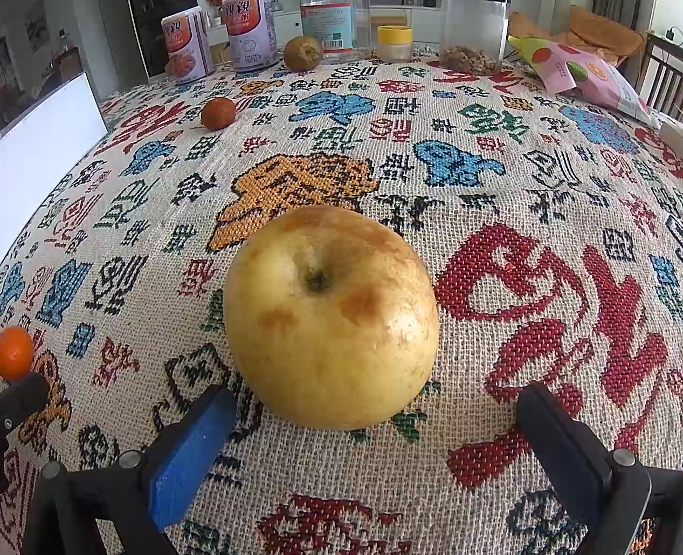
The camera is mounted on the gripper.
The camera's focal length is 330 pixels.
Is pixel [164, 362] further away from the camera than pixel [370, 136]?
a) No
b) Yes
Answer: a
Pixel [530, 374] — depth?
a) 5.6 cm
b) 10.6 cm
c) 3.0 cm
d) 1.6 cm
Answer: b
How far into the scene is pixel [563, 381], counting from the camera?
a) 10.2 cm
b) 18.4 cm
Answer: a
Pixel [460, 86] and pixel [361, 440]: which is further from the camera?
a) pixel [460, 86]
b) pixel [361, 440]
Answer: a
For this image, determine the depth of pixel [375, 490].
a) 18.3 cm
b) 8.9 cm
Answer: b
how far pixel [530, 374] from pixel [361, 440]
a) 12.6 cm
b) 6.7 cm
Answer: b
